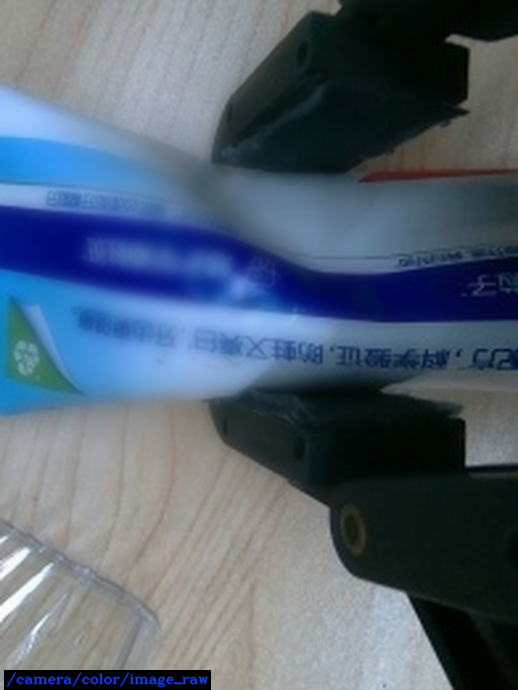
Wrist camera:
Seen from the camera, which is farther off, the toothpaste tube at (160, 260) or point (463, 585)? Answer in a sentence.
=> The toothpaste tube at (160, 260) lies farther out.
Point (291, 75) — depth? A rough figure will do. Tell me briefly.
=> 68 mm.
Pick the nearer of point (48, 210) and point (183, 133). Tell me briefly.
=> Going with point (48, 210).
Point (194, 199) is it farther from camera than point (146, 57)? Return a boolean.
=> False
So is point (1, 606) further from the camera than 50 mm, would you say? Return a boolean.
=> True
